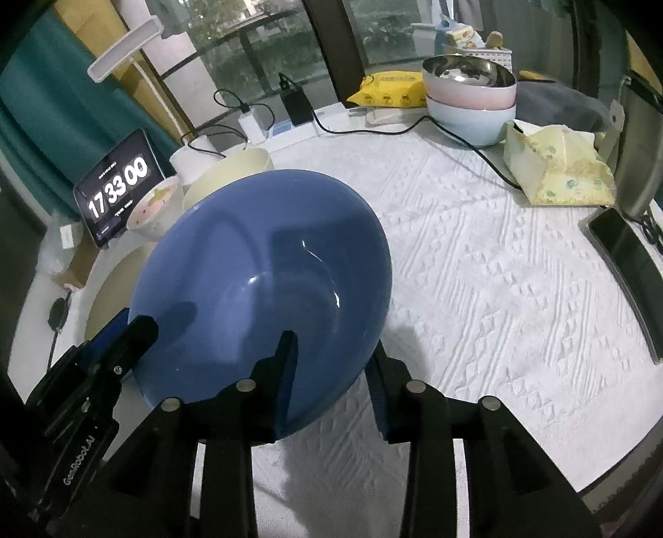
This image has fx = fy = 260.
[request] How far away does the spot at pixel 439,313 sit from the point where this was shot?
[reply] The spot at pixel 439,313 is at a depth of 17.2 centimetres.
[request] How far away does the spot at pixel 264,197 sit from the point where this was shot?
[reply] The spot at pixel 264,197 is at a depth of 17.2 centimetres.
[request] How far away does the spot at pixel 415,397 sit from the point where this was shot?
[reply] The spot at pixel 415,397 is at a depth of 7.2 centimetres.
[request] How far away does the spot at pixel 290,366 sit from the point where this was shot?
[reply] The spot at pixel 290,366 is at a depth of 10.1 centimetres.
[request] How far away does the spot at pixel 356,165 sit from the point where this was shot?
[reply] The spot at pixel 356,165 is at a depth of 30.5 centimetres.
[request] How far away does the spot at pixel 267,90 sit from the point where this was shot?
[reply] The spot at pixel 267,90 is at a depth of 155.7 centimetres.
